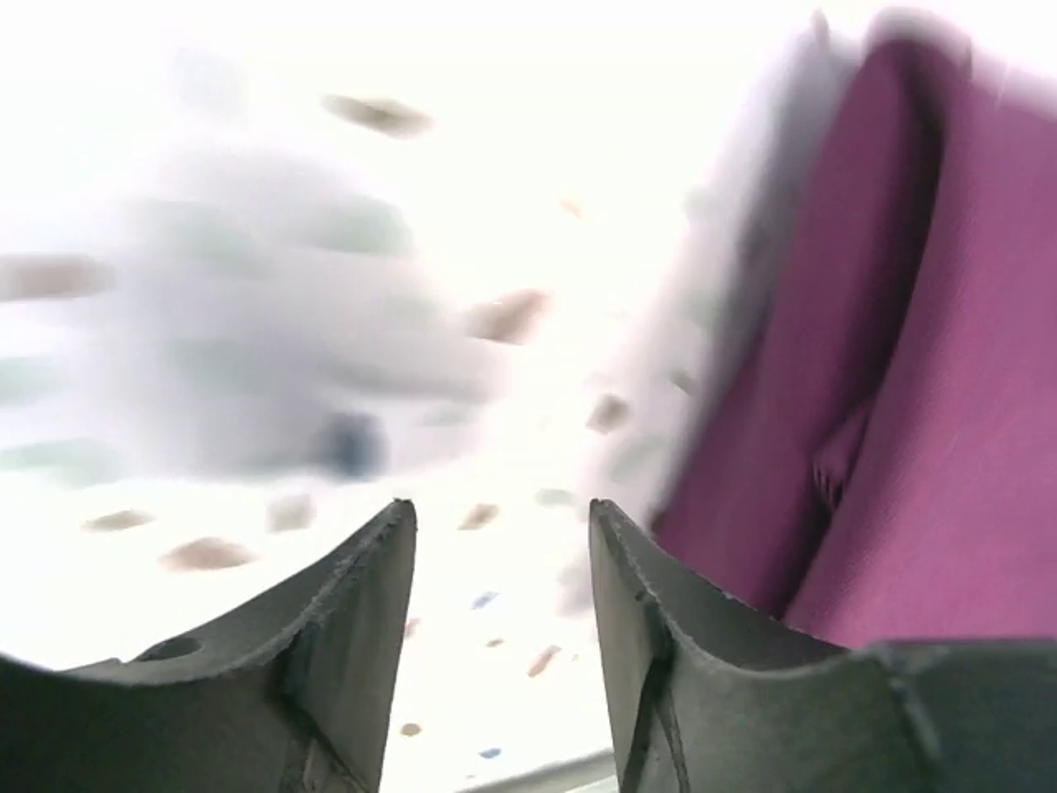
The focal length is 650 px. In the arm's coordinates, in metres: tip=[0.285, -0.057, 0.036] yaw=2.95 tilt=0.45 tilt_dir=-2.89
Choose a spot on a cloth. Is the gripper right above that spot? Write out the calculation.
Cloth: pixel (960, 413)
Going straight down, the gripper lands at: (464, 435)
Offset right in the image ~ 0.107 m
Offset up in the image ~ 0.015 m
Image right, in the arm's axes = (cos(yaw), sin(yaw)) = (cos(2.95), sin(2.95)) = (-0.982, 0.190)
Image up, in the arm's axes = (-sin(yaw), cos(yaw)) = (-0.190, -0.982)
Move = offset right * image right + offset up * image up = 0.107 * (-0.982, 0.190) + 0.015 * (-0.190, -0.982) = (-0.108, 0.006) m
Target = tip + move = (0.285, -0.057) + (-0.108, 0.006) = (0.177, -0.051) m
Length of the move = sqrt((-0.108)**2 + 0.006**2) = 0.108 m
Lined up (within 0.02 m)? 0.108 >= 0.02, so no
